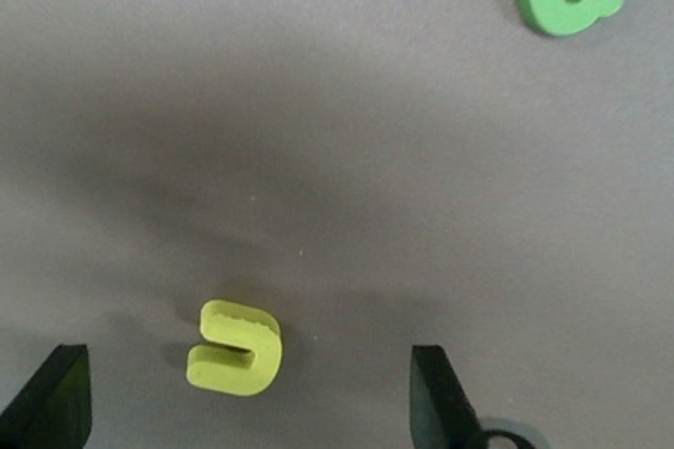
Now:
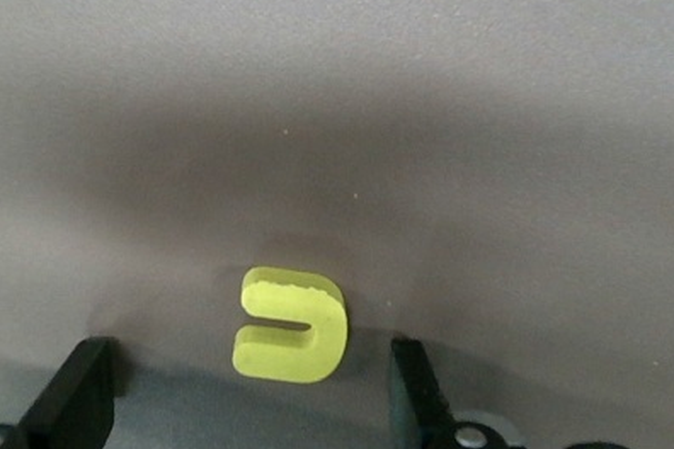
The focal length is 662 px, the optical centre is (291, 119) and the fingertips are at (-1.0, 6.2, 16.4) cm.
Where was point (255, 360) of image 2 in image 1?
[204, 375]
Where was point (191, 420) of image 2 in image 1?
[145, 417]
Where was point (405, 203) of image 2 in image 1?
[339, 262]
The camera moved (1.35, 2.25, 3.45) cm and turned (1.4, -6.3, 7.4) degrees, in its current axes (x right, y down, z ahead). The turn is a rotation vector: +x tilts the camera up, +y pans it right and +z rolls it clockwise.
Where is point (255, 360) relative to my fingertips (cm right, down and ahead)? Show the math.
Match in image 1: (204, 375)
Lens distortion: small
With the camera's turn undone = (204, 375) rotated by (-1.4, 6.3, -7.4) degrees = (311, 397)
Parallax in x = 311 − 255 = 56 px
Pixels from centre = 311 − 291 = 20 px
Depth = (focal length × move right − pixels from centre × move ahead) / parallax = (662 × 1.35 − 20 × 3.45) / 56 = (893.7 − 69) / 56 = 824.7 / 56 = 14.7 cm
Right of the camera = (x − centre x) × depth / focal length = (255 − 291) × 14.7 / 662 = -0.8 cm
Down from the camera = (y − centre y) × depth / focal length = (360 − 119) × 14.7 / 662 = 5.4 cm
From the fingertips = (right, down, depth) − fingertips = (-0.8, 5.4, 14.7) − (-1.0, 6.2, 16.4) = (0.2, -0.8, -1.7) cm
Would closing now pinch that exact spot? yes
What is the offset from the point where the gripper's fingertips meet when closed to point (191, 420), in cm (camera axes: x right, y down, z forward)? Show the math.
Match in image 1: (145, 417)
Lens distortion: small
With the camera's turn undone = (145, 417) rotated by (-1.4, 6.3, -7.4) degrees = (259, 444)
Parallax in x = 259 − 191 = 68 px
Pixels from centre = 259 − 291 = -32 px
Depth = (focal length × move right − pixels from centre × move ahead) / parallax = (662 × 1.35 − (-32) × 3.45) / 68 = (893.7 − (-110.4)) / 68 = 1004.1 / 68 = 14.8 cm
Right of the camera = (x − centre x) × depth / focal length = (191 − 291) × 14.8 / 662 = -2.2 cm
Down from the camera = (y − centre y) × depth / focal length = (420 − 119) × 14.8 / 662 = 6.7 cm
From the fingertips = (right, down, depth) − fingertips = (-2.2, 6.7, 14.8) − (-1.0, 6.2, 16.4) = (-1.2, 0.5, -1.6) cm
Would closing now pinch that exact spot? yes
